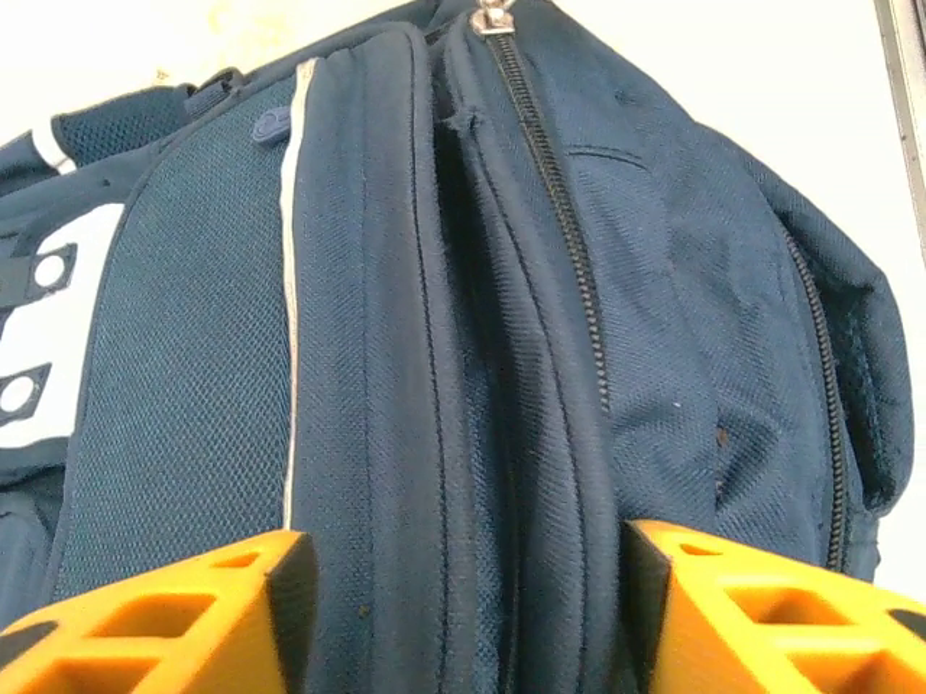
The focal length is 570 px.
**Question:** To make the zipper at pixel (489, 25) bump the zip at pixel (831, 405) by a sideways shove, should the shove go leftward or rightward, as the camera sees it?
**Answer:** rightward

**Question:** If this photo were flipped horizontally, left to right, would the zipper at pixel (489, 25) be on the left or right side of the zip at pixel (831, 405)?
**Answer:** right

